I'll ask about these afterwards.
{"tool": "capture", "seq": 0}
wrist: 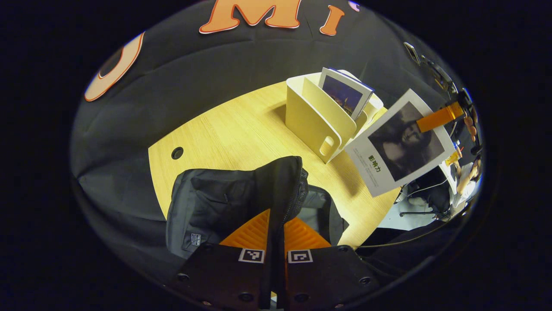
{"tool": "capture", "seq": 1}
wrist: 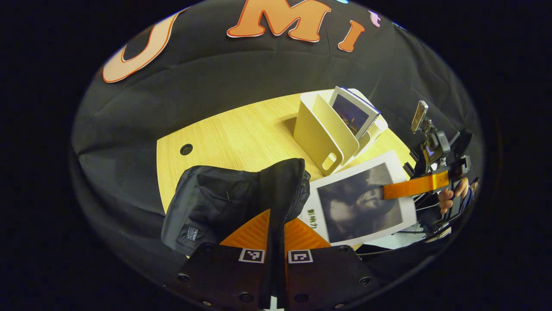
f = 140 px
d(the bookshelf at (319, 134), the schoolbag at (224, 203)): 33.1 cm
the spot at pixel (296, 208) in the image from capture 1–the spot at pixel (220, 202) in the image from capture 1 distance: 24.6 cm
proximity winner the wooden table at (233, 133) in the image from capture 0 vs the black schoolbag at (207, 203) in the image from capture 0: the black schoolbag
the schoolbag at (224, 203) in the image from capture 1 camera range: 31.1 cm
